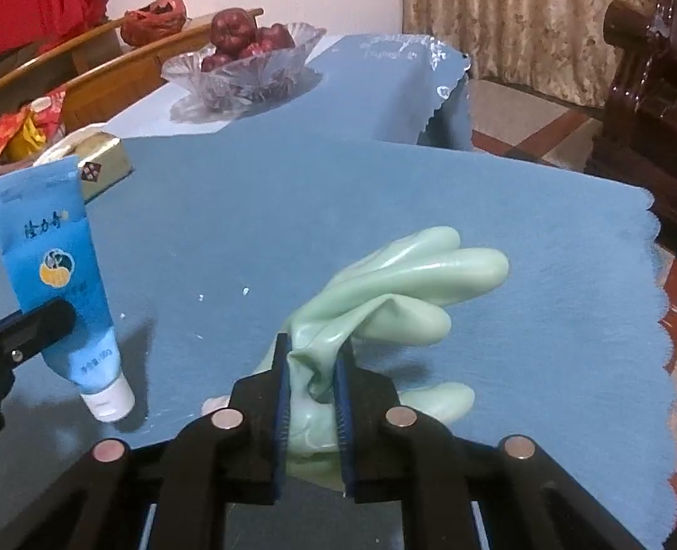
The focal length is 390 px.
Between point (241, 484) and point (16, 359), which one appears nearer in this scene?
point (241, 484)

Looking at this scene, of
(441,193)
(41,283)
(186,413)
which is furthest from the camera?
(441,193)

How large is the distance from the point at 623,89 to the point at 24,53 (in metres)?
1.859

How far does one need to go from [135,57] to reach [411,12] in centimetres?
176.4

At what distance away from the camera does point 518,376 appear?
19.4 cm

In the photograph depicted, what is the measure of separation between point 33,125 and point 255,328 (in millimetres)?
528

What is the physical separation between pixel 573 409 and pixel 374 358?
119 millimetres

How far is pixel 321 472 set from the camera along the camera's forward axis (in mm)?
100

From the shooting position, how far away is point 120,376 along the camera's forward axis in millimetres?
176

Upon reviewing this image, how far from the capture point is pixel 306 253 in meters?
0.284

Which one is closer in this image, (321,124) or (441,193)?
(441,193)

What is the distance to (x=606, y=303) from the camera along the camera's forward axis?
0.701 ft

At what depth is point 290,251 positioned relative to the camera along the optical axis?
0.942 feet

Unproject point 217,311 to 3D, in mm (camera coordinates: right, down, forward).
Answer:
(-82, 26, 256)

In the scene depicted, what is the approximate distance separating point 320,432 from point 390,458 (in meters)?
0.033

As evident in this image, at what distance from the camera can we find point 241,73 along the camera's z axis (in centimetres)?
45.4

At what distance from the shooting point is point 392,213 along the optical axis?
11.76 inches

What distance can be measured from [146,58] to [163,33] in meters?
0.124

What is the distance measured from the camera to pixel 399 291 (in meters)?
0.133

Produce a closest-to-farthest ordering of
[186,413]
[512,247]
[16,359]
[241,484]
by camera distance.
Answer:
1. [241,484]
2. [16,359]
3. [186,413]
4. [512,247]

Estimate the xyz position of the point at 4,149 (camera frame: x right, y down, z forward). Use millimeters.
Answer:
(-502, -179, 400)

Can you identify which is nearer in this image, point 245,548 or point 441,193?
point 245,548

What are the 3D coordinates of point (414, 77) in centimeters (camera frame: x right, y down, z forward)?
(13.6, -33.6, 59.7)
